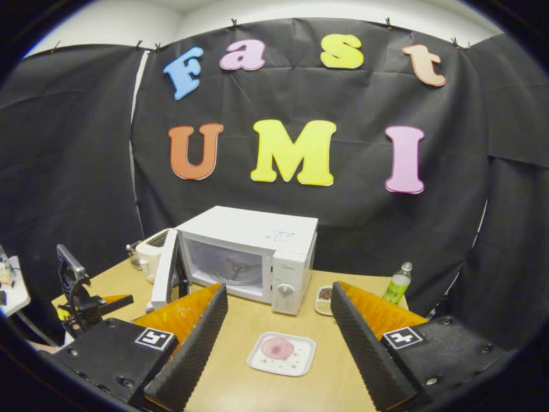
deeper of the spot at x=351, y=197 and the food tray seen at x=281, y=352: spot at x=351, y=197
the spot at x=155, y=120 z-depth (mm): 956
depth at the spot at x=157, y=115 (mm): 943
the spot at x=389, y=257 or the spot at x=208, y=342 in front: spot at x=208, y=342
